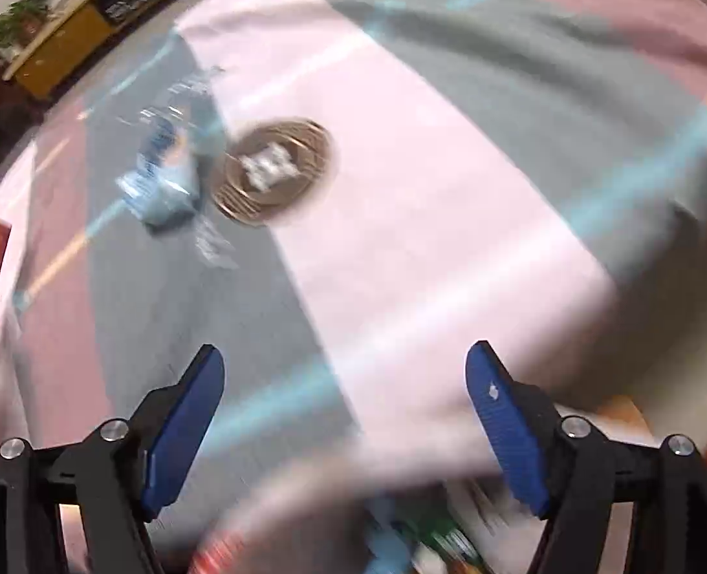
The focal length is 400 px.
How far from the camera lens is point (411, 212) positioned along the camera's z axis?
195 mm

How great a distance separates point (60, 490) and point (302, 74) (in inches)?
11.13

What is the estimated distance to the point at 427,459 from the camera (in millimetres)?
144

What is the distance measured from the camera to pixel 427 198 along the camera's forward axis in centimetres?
19.5

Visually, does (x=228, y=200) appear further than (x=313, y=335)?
Yes

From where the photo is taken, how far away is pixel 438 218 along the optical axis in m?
0.189

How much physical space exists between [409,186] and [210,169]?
0.139 m

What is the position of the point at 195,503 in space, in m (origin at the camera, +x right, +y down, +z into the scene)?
(-0.082, 0.116, 0.175)

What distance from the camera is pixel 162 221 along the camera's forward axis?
0.245m

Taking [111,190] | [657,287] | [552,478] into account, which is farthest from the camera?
[111,190]

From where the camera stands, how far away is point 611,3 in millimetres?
191

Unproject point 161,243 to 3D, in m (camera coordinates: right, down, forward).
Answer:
(-0.128, -0.027, 0.242)

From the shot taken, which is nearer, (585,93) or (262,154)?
(585,93)

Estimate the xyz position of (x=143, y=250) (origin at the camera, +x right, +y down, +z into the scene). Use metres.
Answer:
(-0.144, -0.022, 0.247)

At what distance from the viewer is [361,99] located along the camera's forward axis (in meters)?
0.231

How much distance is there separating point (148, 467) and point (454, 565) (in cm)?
13.0

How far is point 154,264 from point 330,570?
20.7 centimetres

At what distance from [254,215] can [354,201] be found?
0.199 ft

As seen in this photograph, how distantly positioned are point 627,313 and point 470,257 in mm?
80

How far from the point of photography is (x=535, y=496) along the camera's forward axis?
0.216 feet

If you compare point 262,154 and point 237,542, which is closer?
point 237,542

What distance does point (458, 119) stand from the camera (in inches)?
8.06

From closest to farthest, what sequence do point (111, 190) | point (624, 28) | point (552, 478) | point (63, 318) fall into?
point (552, 478), point (624, 28), point (63, 318), point (111, 190)
